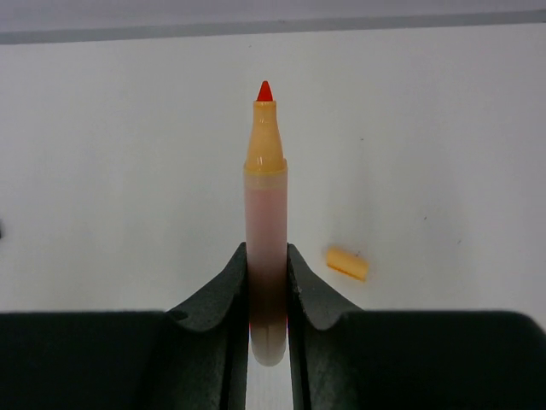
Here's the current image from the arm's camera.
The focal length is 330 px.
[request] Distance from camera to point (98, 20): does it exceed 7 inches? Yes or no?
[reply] Yes
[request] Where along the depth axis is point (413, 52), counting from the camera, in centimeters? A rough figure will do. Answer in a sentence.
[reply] The distance between the lens and point (413, 52) is 41 centimeters.
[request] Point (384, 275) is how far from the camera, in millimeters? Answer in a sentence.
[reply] The distance between the lens and point (384, 275) is 328 millimeters.
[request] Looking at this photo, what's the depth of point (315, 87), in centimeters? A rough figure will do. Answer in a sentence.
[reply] From the lens, point (315, 87) is about 39 centimeters away.
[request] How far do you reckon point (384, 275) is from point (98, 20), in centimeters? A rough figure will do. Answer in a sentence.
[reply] The actual distance between point (384, 275) and point (98, 20) is close to 46 centimeters.
